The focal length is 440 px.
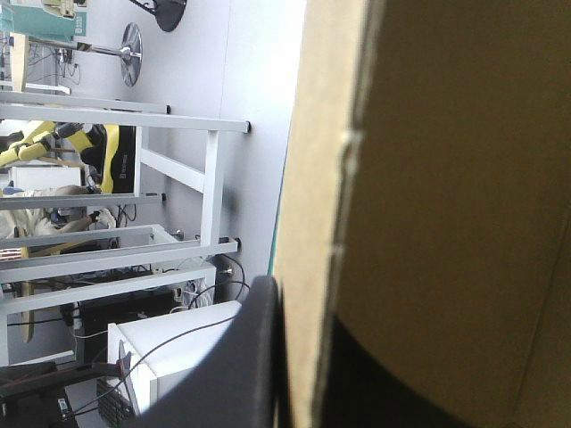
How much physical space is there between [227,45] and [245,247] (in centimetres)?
90.7

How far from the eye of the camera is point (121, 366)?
1.49m

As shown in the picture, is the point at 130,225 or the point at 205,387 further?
the point at 130,225

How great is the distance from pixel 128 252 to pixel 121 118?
1.740ft

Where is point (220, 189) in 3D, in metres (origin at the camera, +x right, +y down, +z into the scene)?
(-0.247, -0.010, 1.775)

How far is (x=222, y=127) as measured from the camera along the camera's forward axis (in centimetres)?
174.3

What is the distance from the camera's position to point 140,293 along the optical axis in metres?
2.00

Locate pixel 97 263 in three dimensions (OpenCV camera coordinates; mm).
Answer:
(-671, 261, 1616)

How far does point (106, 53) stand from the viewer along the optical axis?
10.069ft

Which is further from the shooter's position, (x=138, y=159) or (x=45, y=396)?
(x=138, y=159)

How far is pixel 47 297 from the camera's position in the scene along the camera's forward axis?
1594 millimetres

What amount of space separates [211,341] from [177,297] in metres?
0.60

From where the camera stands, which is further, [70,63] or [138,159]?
[70,63]

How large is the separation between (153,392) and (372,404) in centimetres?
146.3

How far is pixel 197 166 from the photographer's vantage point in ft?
7.33

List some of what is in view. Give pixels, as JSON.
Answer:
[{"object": "board", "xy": [446, 178]}]

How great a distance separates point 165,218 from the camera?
2605mm

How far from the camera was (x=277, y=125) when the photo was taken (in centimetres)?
169.8
